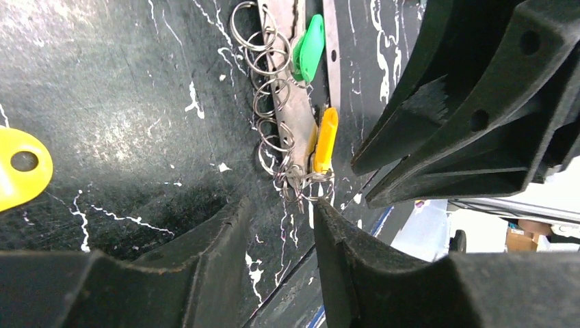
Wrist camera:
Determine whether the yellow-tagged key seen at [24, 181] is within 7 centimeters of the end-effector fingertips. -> Nope
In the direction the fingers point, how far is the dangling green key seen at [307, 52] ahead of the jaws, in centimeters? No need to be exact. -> 8 centimeters from the fingertips.
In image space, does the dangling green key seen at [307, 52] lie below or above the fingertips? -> The dangling green key seen at [307, 52] appears above the fingertips in the picture.
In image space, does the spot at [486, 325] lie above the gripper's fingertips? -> Nope.
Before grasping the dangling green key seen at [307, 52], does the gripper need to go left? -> Nope
